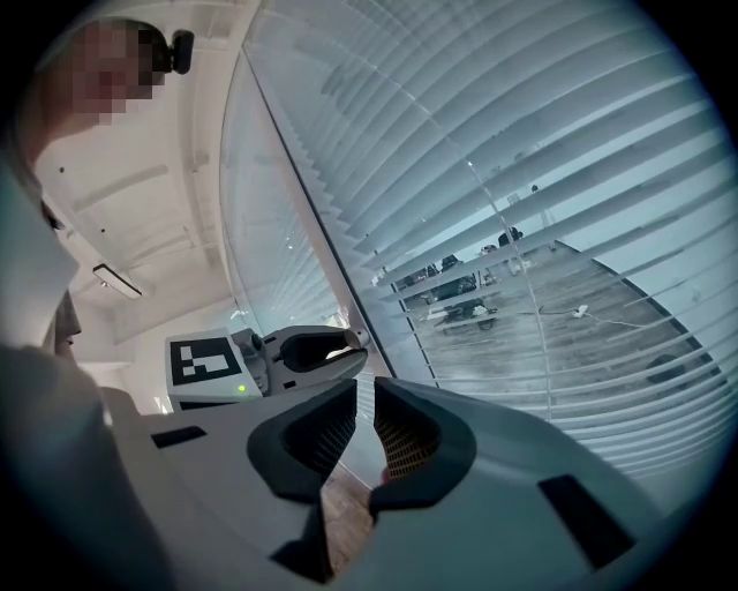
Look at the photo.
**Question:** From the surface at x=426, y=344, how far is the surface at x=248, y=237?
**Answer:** Around 76.0 cm, point to point.

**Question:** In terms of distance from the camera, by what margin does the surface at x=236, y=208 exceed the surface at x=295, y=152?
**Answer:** My estimate is 45.7 cm.

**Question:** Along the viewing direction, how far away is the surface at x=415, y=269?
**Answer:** Close to 18.2 cm.

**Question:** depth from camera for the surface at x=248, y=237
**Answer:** Somewhere near 62.2 cm.

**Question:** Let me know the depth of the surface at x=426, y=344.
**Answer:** Around 19.9 cm.

